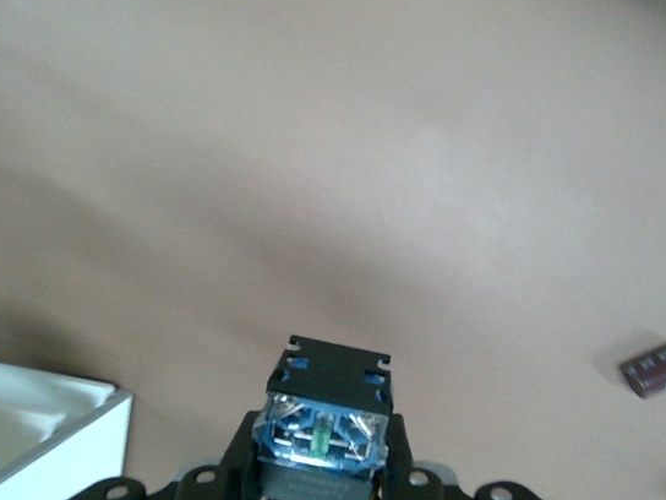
Query: Depth reading at the point at (52, 297)?
1: 470 mm 2: 899 mm
Result: 1: 470 mm
Query: Does the gap between the lens and the blue relay located at (323, 446) exceed 60 mm?
1: No 2: Yes
Result: 2: Yes
Query: Can you tell how far the point at (81, 52) is from the camera?
1: 256 mm 2: 448 mm
Result: 2: 448 mm
Query: The point at (167, 498) vs the point at (196, 298), which is nearer the lens?
1: the point at (167, 498) 2: the point at (196, 298)
Result: 1: the point at (167, 498)
Query: Depth of the point at (219, 474) from the viewer?
1: 118 mm 2: 225 mm
Result: 1: 118 mm
